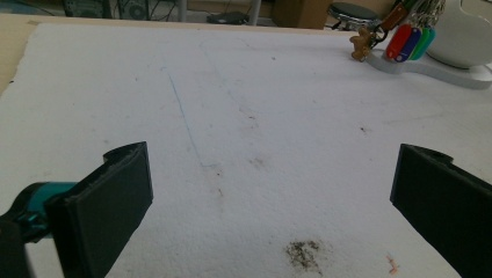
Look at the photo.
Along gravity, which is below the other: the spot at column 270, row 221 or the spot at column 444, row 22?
the spot at column 270, row 221

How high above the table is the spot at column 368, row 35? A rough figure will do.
0.04 m

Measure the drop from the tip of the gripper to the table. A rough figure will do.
0.06 m

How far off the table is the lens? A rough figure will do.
0.14 m

